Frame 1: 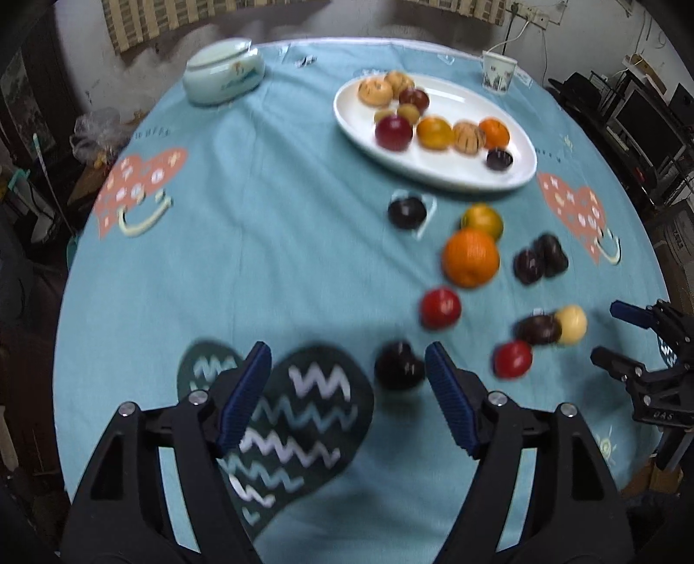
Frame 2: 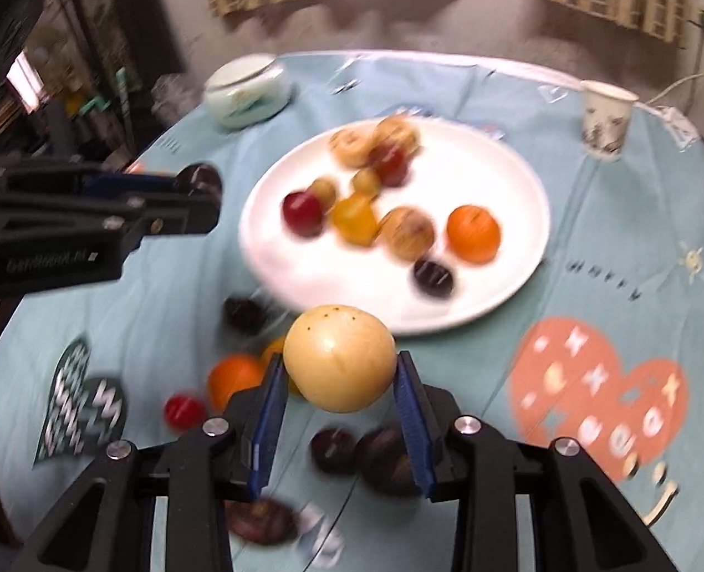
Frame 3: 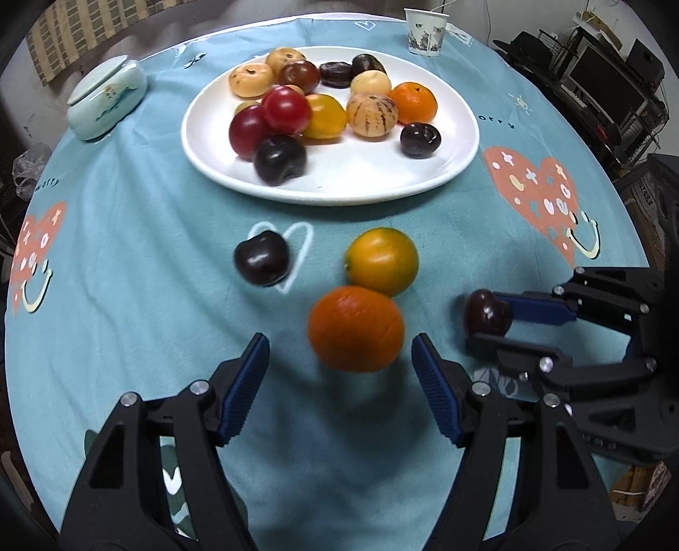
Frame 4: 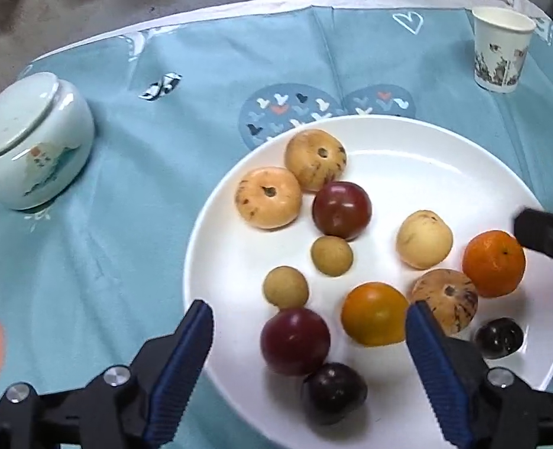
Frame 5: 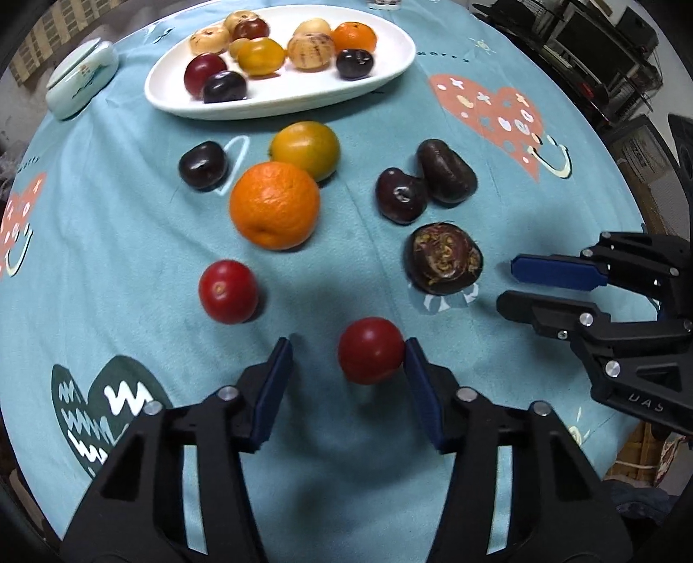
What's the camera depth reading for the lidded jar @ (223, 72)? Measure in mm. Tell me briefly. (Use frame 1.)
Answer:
Its depth is about 264 mm.
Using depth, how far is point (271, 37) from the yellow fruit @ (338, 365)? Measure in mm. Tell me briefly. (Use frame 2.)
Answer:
Around 1363 mm, point to point.
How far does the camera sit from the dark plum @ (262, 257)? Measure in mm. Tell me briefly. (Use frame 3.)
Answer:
It's about 136 mm away.
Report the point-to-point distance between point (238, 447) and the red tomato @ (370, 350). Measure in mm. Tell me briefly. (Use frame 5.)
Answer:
Somewhere around 67 mm.
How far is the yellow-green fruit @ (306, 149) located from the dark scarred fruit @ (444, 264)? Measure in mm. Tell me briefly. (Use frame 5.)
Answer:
93 mm or so.
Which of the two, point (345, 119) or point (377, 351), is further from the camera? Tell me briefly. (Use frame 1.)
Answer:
It would be point (345, 119).
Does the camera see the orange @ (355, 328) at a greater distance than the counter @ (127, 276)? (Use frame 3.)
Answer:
Nope
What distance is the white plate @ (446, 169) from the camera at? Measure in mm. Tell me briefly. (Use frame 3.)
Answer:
Roughly 157 mm from the viewpoint.
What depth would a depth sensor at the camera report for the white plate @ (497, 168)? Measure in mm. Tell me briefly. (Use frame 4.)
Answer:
That's 240 mm.
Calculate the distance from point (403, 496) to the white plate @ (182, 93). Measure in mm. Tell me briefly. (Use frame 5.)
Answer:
It's about 341 mm.
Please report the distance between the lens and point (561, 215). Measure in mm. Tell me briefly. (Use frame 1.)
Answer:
I'd say 243 mm.
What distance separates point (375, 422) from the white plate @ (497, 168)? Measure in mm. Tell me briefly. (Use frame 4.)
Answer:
My estimate is 203 mm.
